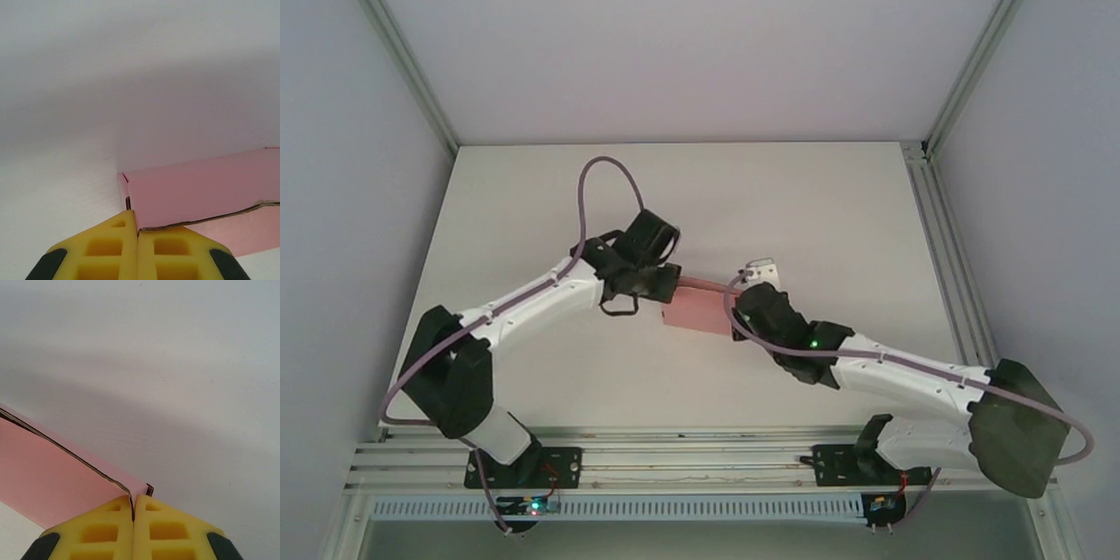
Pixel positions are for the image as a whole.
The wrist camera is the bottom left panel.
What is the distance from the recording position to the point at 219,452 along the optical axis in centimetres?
22.3

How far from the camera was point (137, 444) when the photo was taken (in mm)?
231

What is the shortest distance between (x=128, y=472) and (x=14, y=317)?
0.294 m

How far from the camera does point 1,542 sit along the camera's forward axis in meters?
0.188

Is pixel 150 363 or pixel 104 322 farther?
pixel 104 322

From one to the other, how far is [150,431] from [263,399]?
126 millimetres

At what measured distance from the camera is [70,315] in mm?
327

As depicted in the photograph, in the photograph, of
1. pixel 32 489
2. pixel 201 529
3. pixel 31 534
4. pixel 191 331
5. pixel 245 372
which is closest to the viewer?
pixel 201 529

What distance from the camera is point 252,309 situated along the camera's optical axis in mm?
311

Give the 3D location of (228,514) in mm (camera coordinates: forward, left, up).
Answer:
(197, -76, -81)

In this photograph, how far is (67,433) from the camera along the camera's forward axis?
23.9cm

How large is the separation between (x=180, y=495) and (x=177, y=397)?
10.5 centimetres

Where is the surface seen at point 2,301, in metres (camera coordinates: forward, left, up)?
(0.352, 0.221, 0.189)

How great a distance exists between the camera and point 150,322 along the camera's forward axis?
31.1 centimetres

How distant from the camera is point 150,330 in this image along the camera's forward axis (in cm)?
30.4

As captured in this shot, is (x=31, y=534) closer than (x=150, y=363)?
Yes

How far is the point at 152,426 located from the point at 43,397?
132mm
